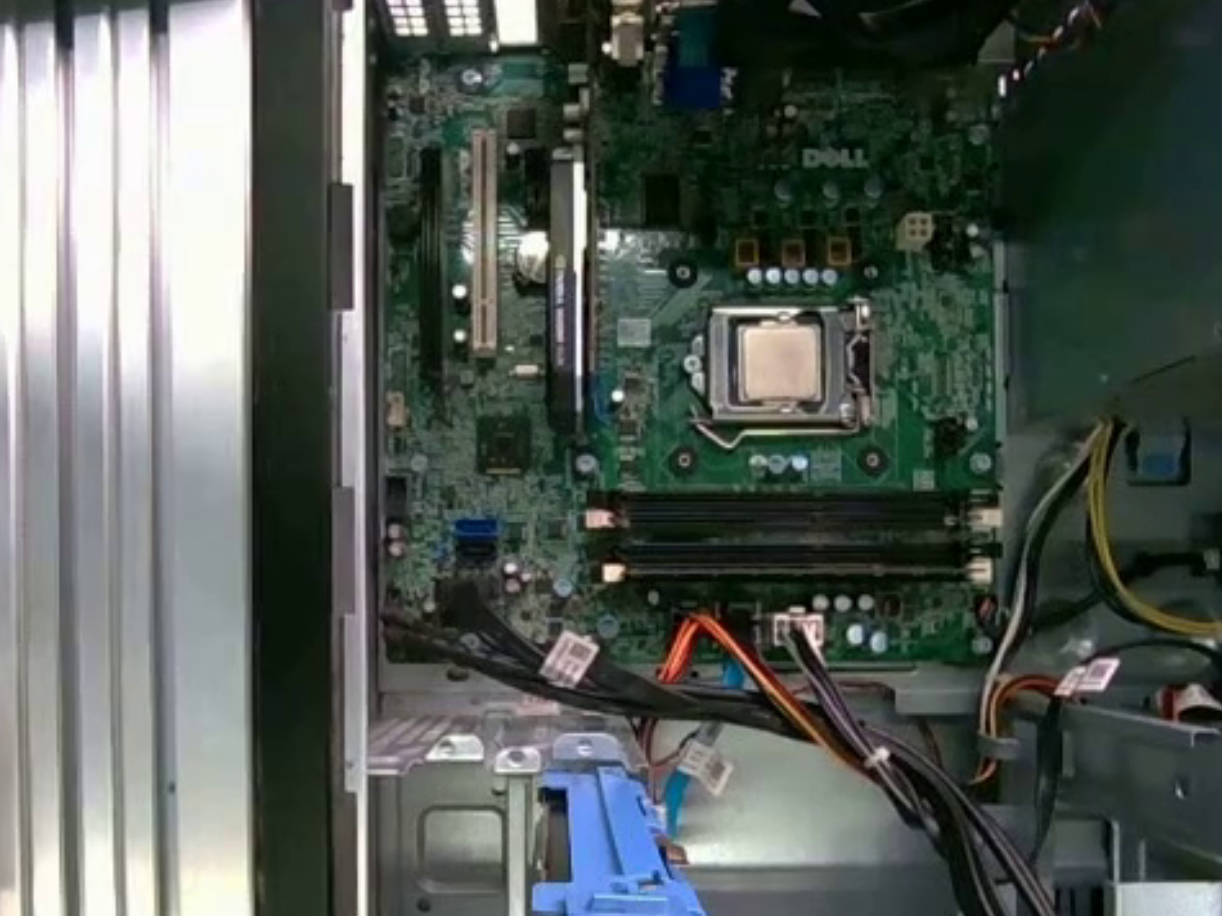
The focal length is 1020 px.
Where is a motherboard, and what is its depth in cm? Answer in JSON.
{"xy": [688, 304], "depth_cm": 40.3}
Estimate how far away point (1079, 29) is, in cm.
35.1
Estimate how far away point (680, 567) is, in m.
0.391
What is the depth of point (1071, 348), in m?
0.361
